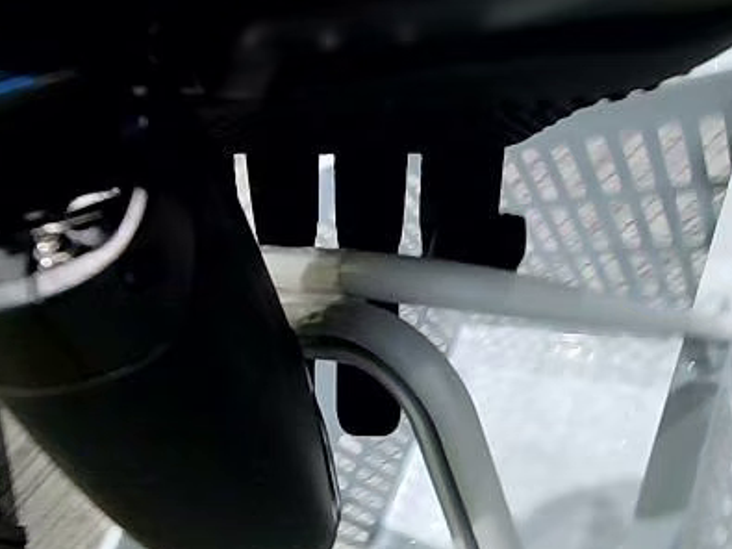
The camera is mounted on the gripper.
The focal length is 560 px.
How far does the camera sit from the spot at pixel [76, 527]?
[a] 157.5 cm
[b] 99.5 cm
b
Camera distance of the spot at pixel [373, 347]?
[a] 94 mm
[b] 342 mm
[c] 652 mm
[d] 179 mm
a
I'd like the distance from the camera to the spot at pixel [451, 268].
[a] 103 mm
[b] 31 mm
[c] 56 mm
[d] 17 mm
a
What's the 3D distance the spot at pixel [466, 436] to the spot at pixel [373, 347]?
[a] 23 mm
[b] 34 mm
a
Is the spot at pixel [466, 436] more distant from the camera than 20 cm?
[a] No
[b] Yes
a
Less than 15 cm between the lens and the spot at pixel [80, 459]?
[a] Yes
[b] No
a
